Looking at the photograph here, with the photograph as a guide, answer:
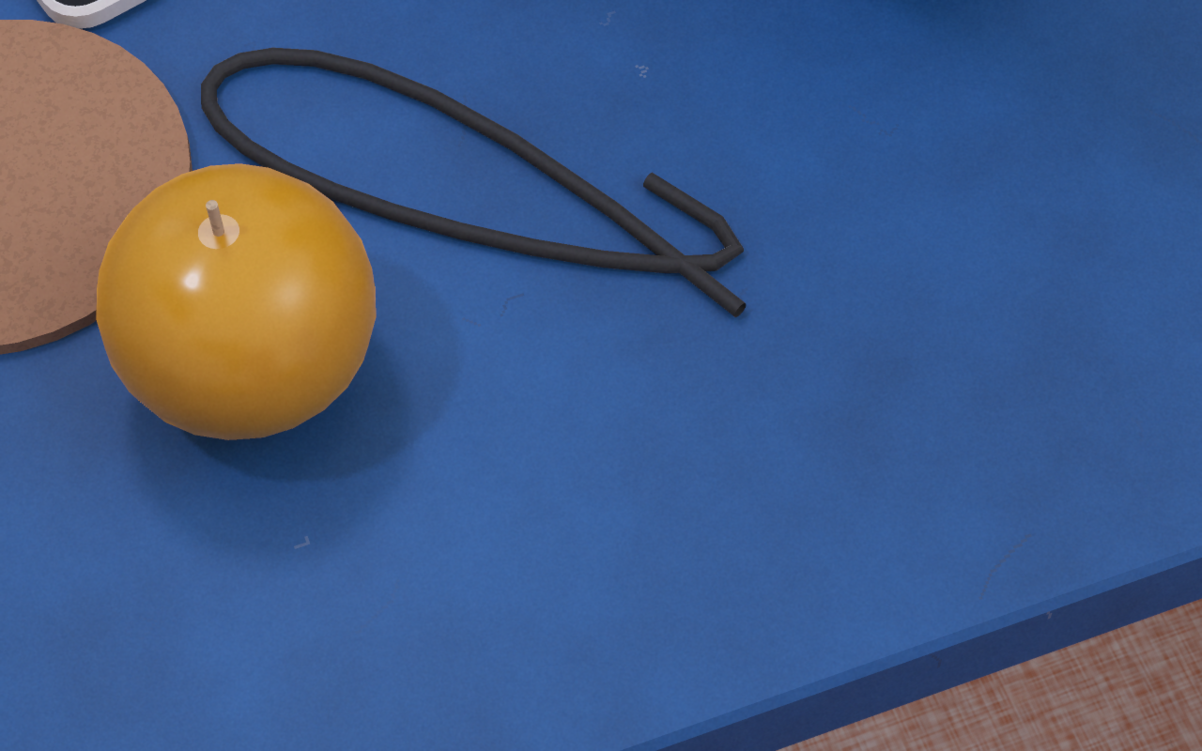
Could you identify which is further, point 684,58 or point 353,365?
point 684,58

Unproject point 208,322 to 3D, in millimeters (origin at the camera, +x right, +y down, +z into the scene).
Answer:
(-83, -11, 523)

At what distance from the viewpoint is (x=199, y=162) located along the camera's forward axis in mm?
607

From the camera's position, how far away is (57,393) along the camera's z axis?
57.5 centimetres

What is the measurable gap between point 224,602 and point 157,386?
5.2 cm

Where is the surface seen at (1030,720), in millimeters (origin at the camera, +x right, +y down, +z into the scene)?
(261, 210, 1498)

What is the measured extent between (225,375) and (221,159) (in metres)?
0.098

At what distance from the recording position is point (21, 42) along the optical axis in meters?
0.622

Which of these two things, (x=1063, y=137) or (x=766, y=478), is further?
(x=1063, y=137)

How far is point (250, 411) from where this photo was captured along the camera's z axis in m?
0.534

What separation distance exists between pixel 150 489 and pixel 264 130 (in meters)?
0.102

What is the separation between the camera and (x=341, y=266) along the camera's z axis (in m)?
0.536

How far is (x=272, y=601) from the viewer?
0.547 meters

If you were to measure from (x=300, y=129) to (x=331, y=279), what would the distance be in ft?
0.296

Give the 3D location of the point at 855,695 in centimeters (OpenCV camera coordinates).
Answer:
(5.6, 7.1, 54.6)

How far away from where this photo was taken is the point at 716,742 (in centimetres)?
53.9

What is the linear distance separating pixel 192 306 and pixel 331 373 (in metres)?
0.035

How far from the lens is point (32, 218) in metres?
0.595

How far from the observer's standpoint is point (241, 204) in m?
0.533

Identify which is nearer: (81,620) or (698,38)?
(81,620)

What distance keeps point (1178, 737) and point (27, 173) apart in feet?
3.447
